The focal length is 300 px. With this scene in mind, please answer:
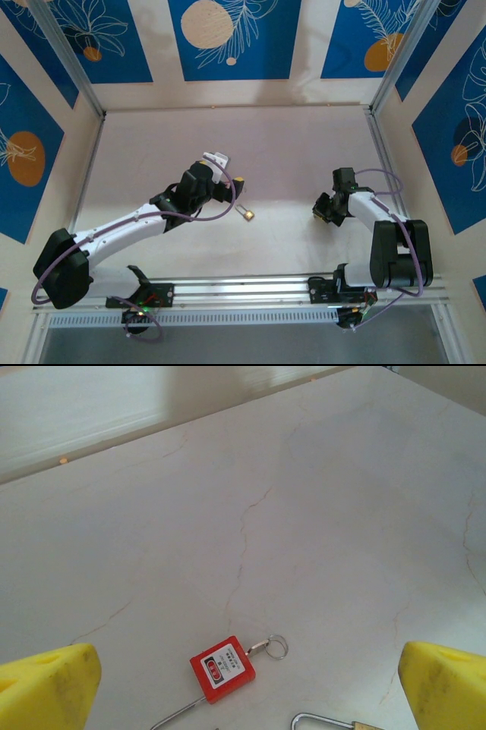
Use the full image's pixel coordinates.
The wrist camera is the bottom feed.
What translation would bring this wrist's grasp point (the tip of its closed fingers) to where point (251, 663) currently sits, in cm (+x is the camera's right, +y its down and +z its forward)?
(0.6, 7.2, 18.0)

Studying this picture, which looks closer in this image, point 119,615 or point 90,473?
point 119,615

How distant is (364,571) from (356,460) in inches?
7.76

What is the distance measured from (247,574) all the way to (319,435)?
0.943 ft

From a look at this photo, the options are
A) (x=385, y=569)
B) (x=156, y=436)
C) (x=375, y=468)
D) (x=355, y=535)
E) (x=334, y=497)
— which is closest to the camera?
(x=385, y=569)

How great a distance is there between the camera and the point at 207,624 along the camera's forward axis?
29.6cm

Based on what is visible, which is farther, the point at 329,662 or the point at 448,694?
the point at 329,662

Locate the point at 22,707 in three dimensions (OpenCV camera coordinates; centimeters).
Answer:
(-4.8, 3.5, 6.5)

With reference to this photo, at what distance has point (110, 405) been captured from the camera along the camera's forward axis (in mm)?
455

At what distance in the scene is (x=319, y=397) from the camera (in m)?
0.554

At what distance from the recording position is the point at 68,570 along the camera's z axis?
33.7 centimetres

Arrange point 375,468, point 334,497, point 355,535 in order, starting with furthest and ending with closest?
point 375,468 → point 334,497 → point 355,535

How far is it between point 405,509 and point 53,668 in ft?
1.344

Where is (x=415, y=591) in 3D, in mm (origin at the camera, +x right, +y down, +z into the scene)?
(181, 46, 313)

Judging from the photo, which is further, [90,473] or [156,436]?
[156,436]

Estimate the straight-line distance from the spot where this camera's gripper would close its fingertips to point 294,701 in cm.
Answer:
19.2

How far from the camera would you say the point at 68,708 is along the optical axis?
3.15 inches

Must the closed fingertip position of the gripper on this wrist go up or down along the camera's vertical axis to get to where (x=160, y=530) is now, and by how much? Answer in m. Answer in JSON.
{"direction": "up", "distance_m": 0.055}

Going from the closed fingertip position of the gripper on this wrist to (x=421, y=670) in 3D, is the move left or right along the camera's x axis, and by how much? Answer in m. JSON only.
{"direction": "right", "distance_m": 0.048}

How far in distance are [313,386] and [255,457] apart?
248 millimetres

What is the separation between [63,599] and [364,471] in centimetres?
41.7

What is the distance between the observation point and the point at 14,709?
0.063 m

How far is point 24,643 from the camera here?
28.8 cm

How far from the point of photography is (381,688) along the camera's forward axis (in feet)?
0.847

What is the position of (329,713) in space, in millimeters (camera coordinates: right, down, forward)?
(72, 139, 247)

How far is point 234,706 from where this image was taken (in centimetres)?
25.2

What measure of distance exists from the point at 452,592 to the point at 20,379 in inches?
22.66
